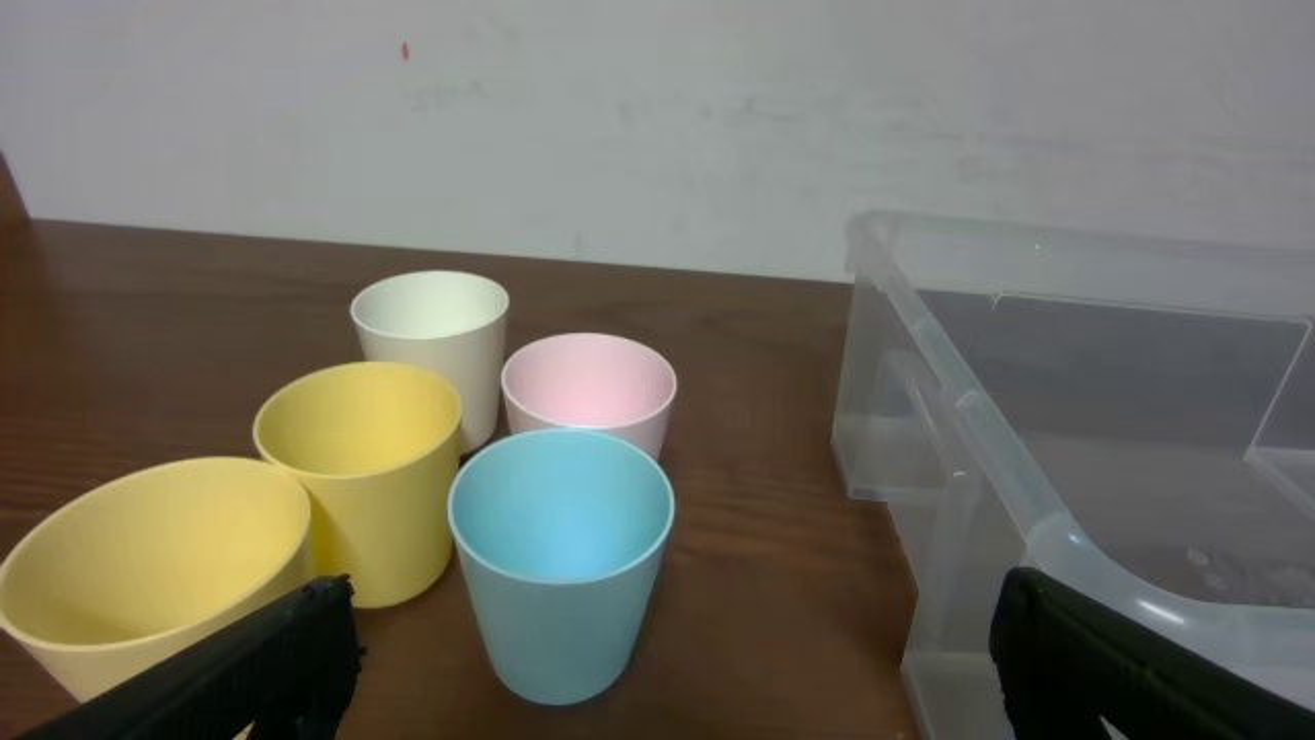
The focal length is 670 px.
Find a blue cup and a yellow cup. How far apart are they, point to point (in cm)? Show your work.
Blue cup: at (564, 500), depth ≈ 27.8 cm
Yellow cup: at (358, 422), depth ≈ 31.3 cm
Gap in the image plane ≈ 10.6 cm
Depth gap = 31.3 - 27.8 = 3.5 cm
Distance = sqrt(gap in the image plane^2 + depth gap^2) = sqrt(10.6^2 + 3.5^2) = 11.2 cm
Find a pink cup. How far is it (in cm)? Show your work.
Pixel: (586, 381)
Opposite edges: (504, 374), (670, 403)
Size in the image = sqrt((670 - 504)^2 + (403 - 374)^2) = 169 px
Real size ≈ 8.4 cm
Depth = focal length * real size / size in the image = 670 * 8.4 / 169 = 33.3 cm
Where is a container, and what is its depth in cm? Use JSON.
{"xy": [1075, 428], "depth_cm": 41.8}
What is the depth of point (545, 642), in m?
0.225
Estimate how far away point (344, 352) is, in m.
0.449
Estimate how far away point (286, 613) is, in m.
0.082
